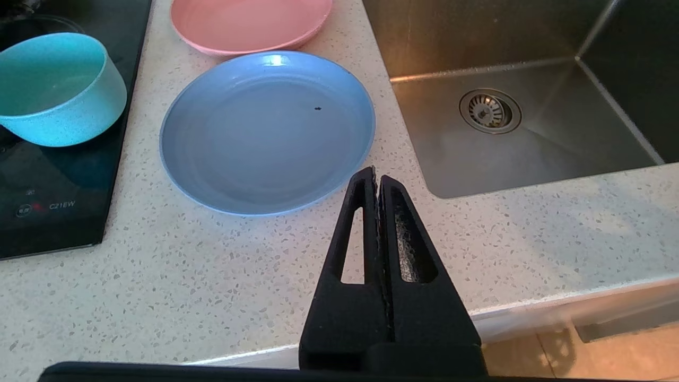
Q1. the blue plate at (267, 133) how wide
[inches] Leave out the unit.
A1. 7.8

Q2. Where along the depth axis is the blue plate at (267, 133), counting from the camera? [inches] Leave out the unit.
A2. 13.8

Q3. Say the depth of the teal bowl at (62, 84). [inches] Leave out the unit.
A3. 14.3

